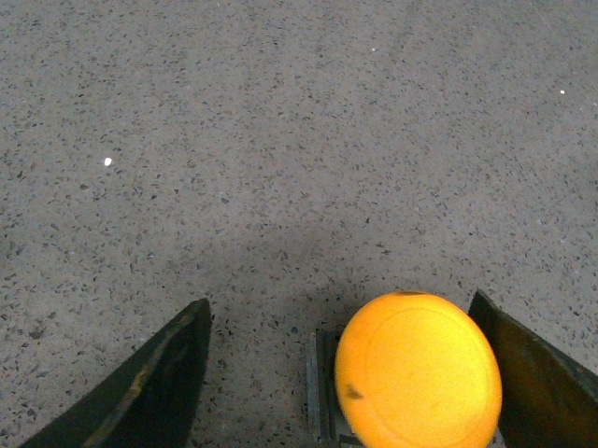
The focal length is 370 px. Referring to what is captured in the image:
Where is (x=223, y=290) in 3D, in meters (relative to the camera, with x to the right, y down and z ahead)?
(-0.030, 0.025, 0.152)

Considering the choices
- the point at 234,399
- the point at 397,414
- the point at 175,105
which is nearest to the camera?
the point at 397,414

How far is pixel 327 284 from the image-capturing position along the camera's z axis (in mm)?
160

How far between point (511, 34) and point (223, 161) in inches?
9.53

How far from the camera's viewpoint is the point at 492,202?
196 mm

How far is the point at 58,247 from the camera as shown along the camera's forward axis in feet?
0.487

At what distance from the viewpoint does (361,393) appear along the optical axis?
0.246 feet

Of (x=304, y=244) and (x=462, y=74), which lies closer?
(x=304, y=244)

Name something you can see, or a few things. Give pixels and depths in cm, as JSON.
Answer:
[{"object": "cap", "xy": [417, 370], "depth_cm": 7.7}]

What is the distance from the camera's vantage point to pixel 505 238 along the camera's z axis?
0.186m

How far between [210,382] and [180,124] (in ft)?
0.404

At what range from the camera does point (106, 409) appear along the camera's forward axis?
63 mm

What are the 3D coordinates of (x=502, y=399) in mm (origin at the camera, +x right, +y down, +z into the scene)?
(45, 38, 82)

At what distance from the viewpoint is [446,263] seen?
17.4 cm

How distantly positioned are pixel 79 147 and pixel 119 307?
82mm

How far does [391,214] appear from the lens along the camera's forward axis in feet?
0.597

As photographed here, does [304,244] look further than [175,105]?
No

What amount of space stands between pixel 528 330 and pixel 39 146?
0.655ft
